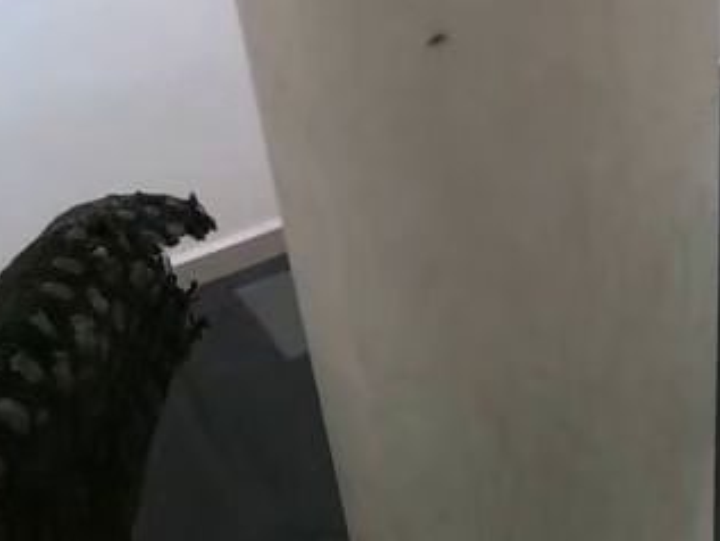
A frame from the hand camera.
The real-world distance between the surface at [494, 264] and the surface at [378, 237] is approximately 10 mm.
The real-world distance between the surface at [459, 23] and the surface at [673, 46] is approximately 21 mm.
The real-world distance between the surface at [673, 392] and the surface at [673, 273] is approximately 13 mm.
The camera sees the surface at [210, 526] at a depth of 324 mm.
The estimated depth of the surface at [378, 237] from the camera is 78 mm.
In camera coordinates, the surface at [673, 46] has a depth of 75 mm.
